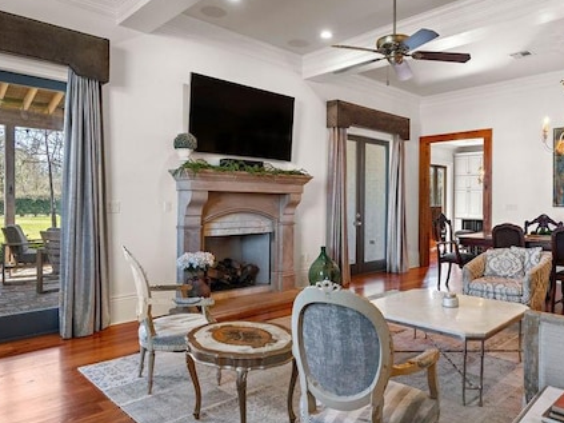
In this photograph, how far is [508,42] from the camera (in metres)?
5.19

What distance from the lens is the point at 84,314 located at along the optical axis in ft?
13.9

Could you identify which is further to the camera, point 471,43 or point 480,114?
point 480,114

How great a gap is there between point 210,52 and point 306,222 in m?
2.58

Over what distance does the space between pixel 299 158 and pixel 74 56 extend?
303cm

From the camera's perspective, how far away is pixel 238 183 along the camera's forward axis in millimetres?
5175

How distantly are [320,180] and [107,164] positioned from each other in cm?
305

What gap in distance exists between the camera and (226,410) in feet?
8.85

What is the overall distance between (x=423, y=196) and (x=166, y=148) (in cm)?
522

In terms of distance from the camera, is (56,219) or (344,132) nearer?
(56,219)

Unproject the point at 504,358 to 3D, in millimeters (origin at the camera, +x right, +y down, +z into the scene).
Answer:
(1834, 1207, 3429)

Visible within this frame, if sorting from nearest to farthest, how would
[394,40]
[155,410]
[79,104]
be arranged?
[155,410] → [394,40] → [79,104]

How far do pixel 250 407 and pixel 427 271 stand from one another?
5.83 m

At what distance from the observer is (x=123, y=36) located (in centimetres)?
467

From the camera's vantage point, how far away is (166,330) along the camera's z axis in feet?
9.89

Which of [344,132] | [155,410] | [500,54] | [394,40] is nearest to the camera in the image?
[155,410]

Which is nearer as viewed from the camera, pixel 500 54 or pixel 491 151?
pixel 500 54

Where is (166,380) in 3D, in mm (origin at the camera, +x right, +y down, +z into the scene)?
(-807, 1198, 3178)

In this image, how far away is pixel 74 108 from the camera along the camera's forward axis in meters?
4.26

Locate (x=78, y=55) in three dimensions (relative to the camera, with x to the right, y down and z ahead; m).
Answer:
(-1.83, -1.42, 4.26)

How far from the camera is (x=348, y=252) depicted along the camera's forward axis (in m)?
6.85

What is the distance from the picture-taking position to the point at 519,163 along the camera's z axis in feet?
22.7

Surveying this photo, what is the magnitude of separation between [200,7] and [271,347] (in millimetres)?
3806
